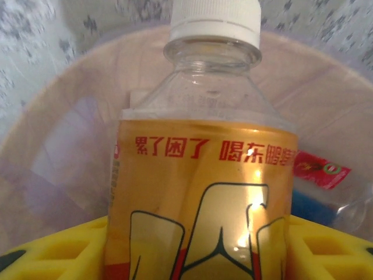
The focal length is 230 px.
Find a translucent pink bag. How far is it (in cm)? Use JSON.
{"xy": [52, 175], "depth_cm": 15.8}
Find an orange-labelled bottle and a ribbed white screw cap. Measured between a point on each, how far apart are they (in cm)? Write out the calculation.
Orange-labelled bottle: pixel (205, 175), depth ≈ 5.7 cm
Ribbed white screw cap: pixel (214, 23), depth ≈ 7.6 cm
Gap in the image plane ≈ 4.8 cm
Depth gap = 7.6 - 5.7 = 1.9 cm
Total distance = √(gap in the image plane² + depth gap²) = √(4.8² + 1.9²) = 5.2 cm
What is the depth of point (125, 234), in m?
0.062
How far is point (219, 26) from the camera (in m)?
0.076
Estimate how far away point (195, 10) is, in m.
0.078
